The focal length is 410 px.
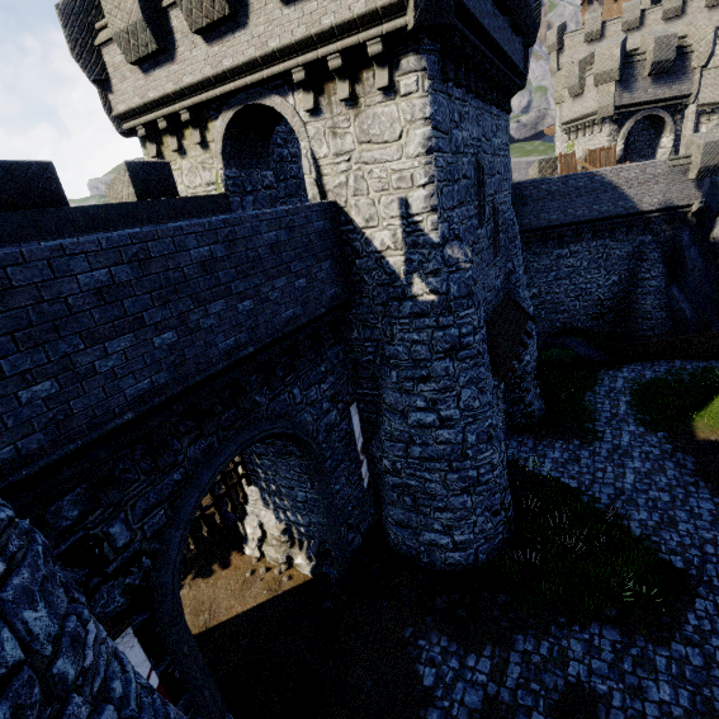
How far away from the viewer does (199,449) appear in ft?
25.9

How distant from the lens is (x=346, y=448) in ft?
42.0

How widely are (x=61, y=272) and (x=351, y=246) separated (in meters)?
7.11

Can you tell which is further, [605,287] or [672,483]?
[605,287]

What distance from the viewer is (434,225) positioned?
9.90m

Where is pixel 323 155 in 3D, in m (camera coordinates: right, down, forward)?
(-0.90, -5.21, 10.46)

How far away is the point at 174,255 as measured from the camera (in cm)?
670

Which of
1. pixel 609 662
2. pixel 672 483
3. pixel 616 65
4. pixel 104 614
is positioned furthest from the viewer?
pixel 616 65

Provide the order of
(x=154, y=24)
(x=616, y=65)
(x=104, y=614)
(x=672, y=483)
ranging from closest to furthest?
(x=104, y=614)
(x=154, y=24)
(x=672, y=483)
(x=616, y=65)

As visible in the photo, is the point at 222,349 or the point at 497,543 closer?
the point at 222,349

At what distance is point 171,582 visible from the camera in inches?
284

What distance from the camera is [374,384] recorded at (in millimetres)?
12578

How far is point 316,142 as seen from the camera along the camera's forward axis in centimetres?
1042

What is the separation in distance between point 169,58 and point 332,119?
16.3 ft

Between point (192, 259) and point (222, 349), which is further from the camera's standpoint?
point (222, 349)

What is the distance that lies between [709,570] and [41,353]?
1608 cm

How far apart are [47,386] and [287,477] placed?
809cm

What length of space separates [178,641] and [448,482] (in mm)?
7457

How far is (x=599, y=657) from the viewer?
31.4 feet

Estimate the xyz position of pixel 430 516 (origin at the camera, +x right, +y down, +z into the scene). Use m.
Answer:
(2.21, 4.88, 12.48)

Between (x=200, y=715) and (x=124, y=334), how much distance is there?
7.93 metres

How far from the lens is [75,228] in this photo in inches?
343

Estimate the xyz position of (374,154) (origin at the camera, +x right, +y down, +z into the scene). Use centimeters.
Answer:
(38, -493, 984)
